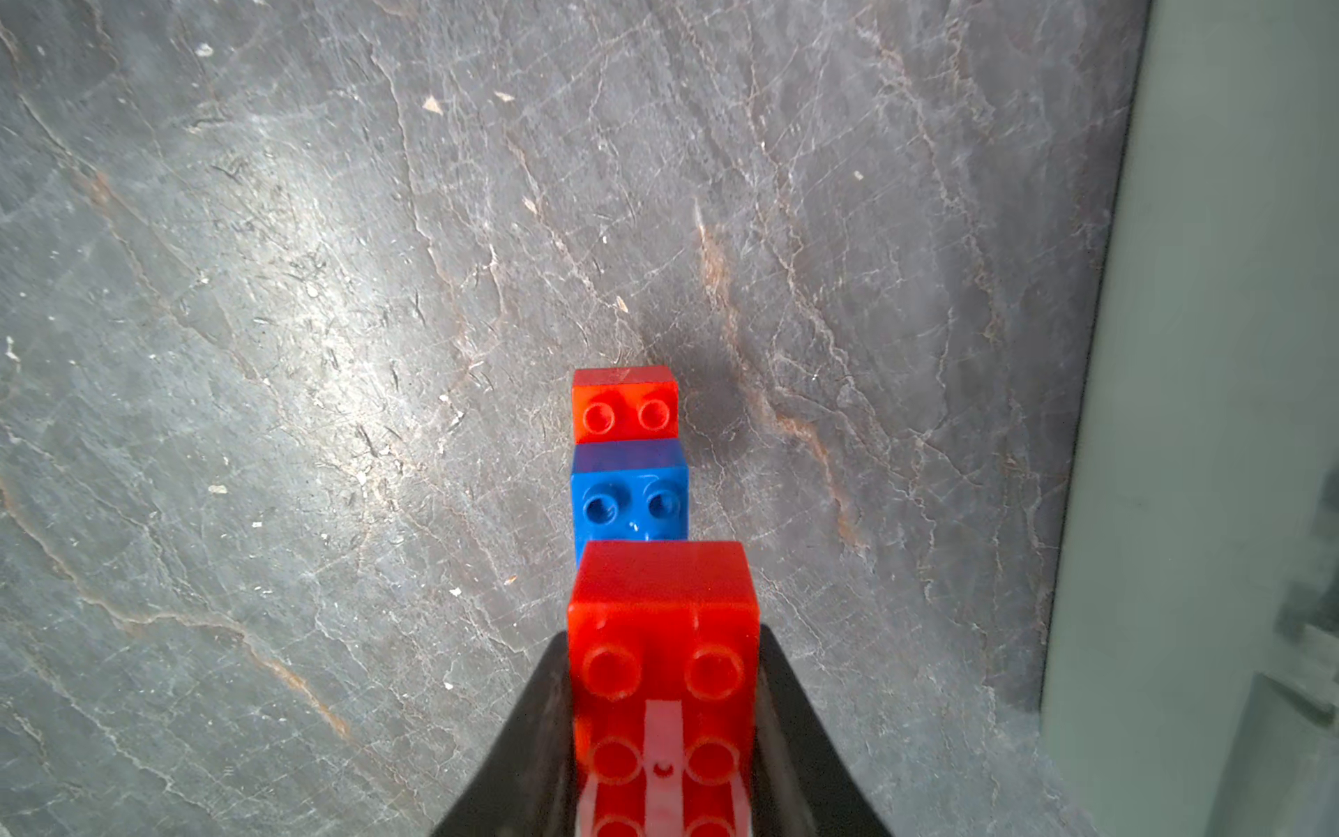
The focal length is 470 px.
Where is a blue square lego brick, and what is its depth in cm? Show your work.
Position in the image: (630, 478)
Opposite edges: (572, 504), (688, 495)
Span in the image = sqrt((688 - 572)**2 + (504 - 495)**2) = 116 px
Real span ~ 3.2 cm
Distance = focal length * real span / span in the image = 470 * 3.2 / 116 = 13.0 cm
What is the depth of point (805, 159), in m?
0.179
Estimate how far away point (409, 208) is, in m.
0.167
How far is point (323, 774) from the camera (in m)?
0.240
